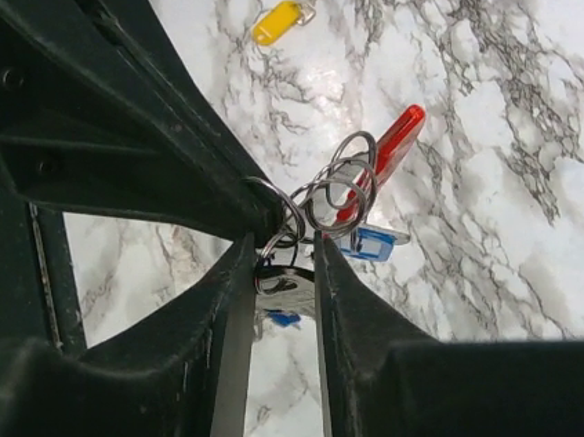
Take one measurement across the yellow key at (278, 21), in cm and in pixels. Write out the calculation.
Physical size ≈ 4.9 cm
Opposite edges: (255, 41), (298, 4)
Apparent size = √((298 − 255)² + (41 − 4)²) = 57 px
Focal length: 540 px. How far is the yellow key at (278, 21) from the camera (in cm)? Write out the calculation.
Depth = focal length × physical size ÷ apparent size = 540 × 4.9 ÷ 57 = 46.4 cm
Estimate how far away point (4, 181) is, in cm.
16.2
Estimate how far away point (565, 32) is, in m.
0.45
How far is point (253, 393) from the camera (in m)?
0.41
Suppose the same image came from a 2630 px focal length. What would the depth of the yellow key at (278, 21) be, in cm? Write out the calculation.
Depth = focal length × physical size ÷ apparent size = 2630 × 4.9 ÷ 57 = 226.1 cm
